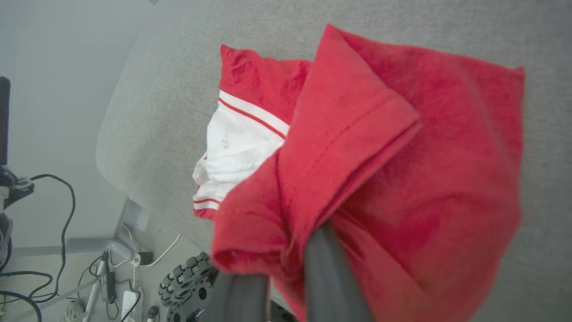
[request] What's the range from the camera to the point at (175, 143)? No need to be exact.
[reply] 31 cm
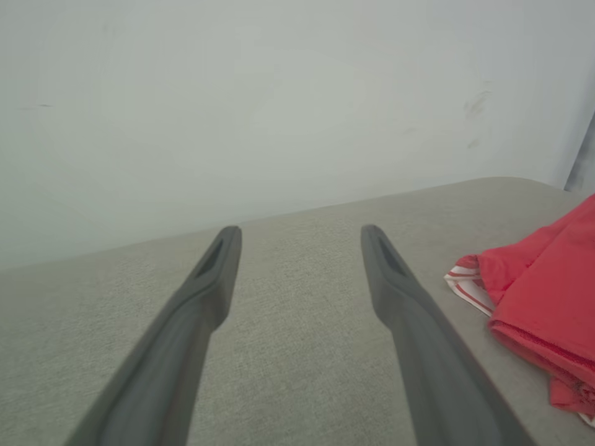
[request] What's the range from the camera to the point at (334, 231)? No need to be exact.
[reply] 40 cm
